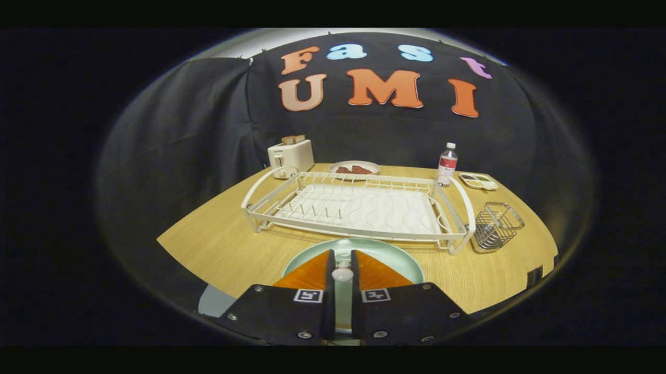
<question>Say how far the table @ x=234, y=244 is from the point at x=445, y=261. Measure in inches.</question>
<answer>15.6</answer>
<question>I'd like to know which is nearer the camera: the table @ x=234, y=244 or the point at x=226, y=218.</question>
<answer>table @ x=234, y=244</answer>
<question>Is the point at x=445, y=261 nearer than 3.8 inches to the camera or not? True or false?</question>
<answer>false</answer>
<question>What distance separates the point at x=461, y=144 from the camera in inches?</question>
<answer>24.6</answer>
<question>By what amount is the point at x=325, y=118 deeper than the point at x=404, y=175 in inches?</question>
<answer>4.1</answer>
<question>Depth estimate for the point at x=247, y=244, please. Measure in inches.</question>
<answer>11.3</answer>
